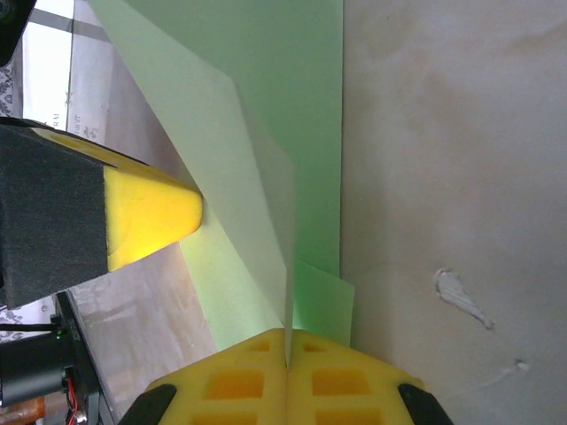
Query: What is the forward (approach-axis) distance from the jaw tips to the light green folded paper @ 301,106? Give it in cm. Reply in plain English.
Result: 3.2 centimeters or so.
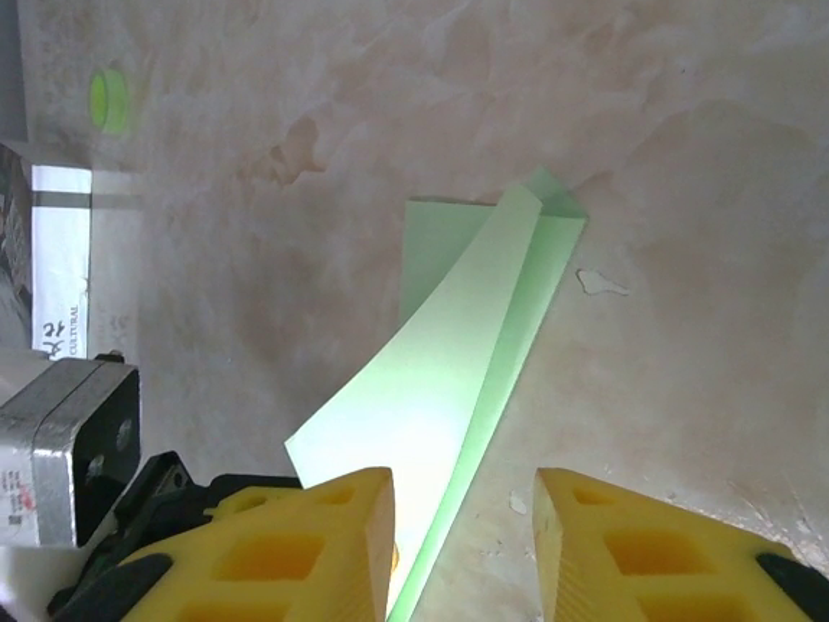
Query: What is the forward (approach-axis) distance from the jaw tips to the folded green paper @ 462,348? Give it in cm. Reply in plain English.
Result: 9.5 centimeters or so.
